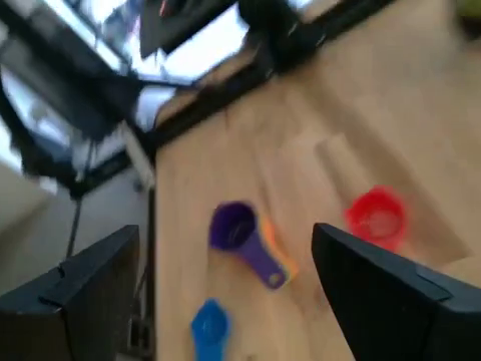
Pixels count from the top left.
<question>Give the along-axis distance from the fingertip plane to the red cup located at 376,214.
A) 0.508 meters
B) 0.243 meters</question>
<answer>B</answer>
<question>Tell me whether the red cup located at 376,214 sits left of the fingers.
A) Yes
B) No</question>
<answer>B</answer>
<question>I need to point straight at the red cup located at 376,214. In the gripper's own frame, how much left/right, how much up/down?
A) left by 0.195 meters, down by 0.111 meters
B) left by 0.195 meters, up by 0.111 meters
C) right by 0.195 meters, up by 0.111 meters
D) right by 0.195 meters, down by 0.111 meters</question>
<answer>D</answer>
